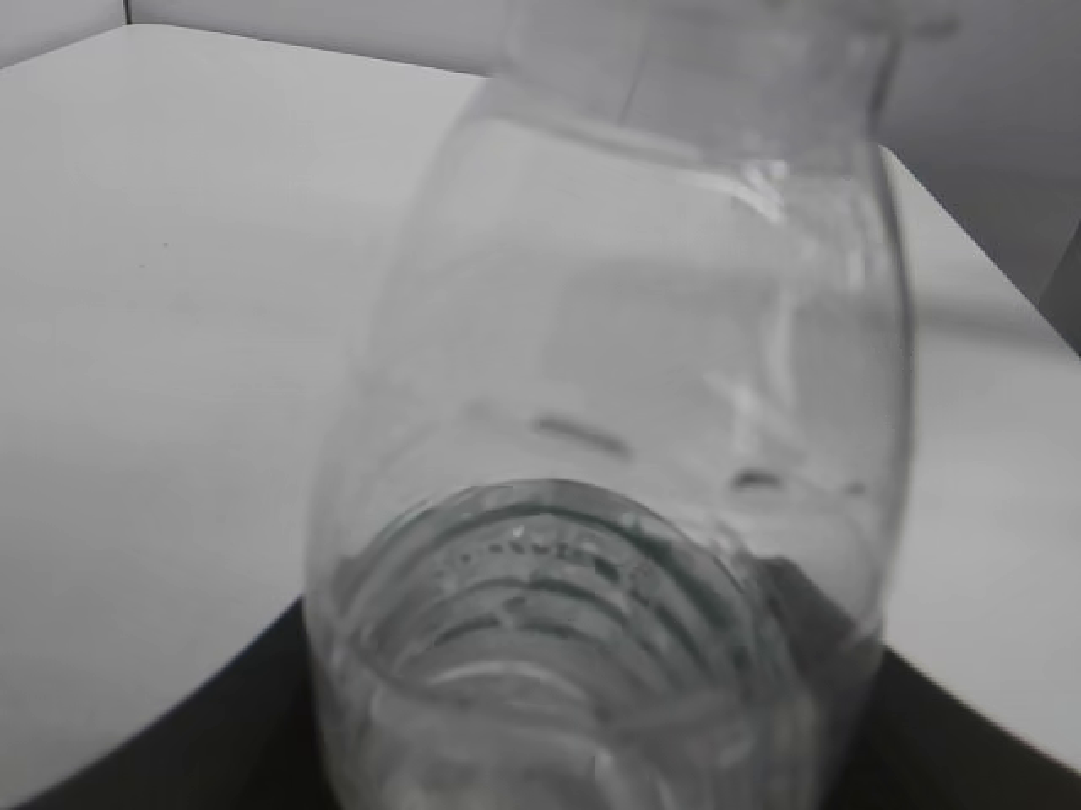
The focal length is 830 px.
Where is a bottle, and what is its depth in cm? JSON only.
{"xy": [610, 496], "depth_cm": 24.3}
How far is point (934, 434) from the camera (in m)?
0.294
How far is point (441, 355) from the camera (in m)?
0.299
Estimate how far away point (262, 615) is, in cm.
19.4
